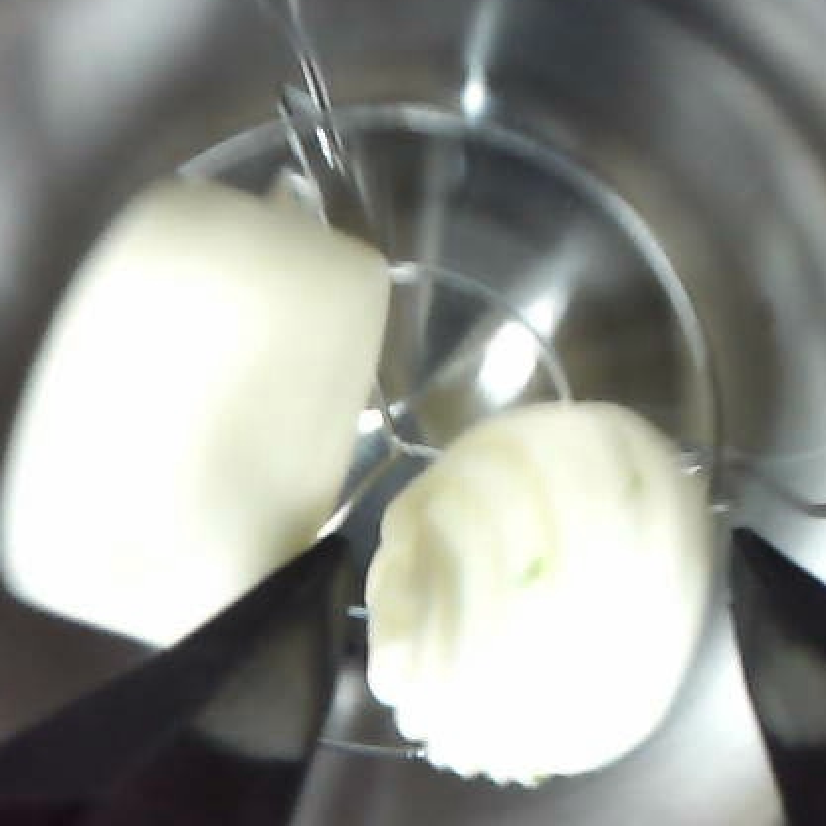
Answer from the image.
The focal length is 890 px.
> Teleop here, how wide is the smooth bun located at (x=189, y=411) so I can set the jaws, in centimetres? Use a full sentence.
The width of the smooth bun located at (x=189, y=411) is 4.1cm.
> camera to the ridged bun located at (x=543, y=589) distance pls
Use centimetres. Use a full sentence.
The ridged bun located at (x=543, y=589) lies at roughly 11.7cm from the camera.
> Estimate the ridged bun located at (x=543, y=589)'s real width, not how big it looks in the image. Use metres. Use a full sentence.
In reality, the ridged bun located at (x=543, y=589) is 0.048m wide.
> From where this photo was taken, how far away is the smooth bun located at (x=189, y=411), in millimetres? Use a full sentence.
Looking through the camera, the smooth bun located at (x=189, y=411) is about 108mm away.
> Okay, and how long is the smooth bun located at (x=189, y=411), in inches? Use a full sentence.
The longest visible dimension of the smooth bun located at (x=189, y=411) is 2.3in.
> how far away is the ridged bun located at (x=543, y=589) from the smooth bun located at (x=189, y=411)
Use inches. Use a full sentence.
The 3D distance between the smooth bun located at (x=189, y=411) and the ridged bun located at (x=543, y=589) comes to 2.0in.
